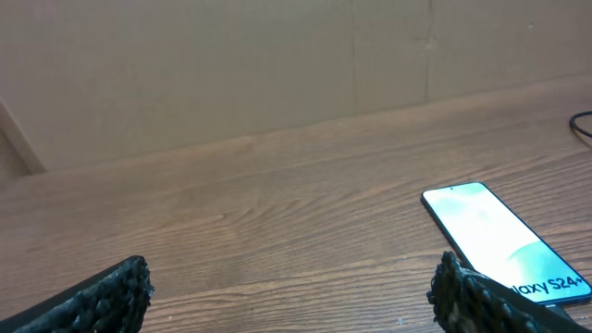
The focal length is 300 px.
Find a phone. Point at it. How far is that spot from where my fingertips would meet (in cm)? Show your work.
Where the fingertips would meet: at (293, 273), depth: about 9.5 cm
Phone: at (498, 245), depth: about 28.0 cm
Forward = object depth - fingertip depth = 28.0 - 9.5 = 18.5 cm
Right of the fingertips: about 19.0 cm
Down from the fingertips: about 4.0 cm
Total distance = sqrt(forward^2 + right^2 + down^2) = sqrt(18.5^2 + 19.0^2 + 4.0^2) = 26.8 cm
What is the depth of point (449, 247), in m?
0.297
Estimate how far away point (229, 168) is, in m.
0.513
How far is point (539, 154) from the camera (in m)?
0.405
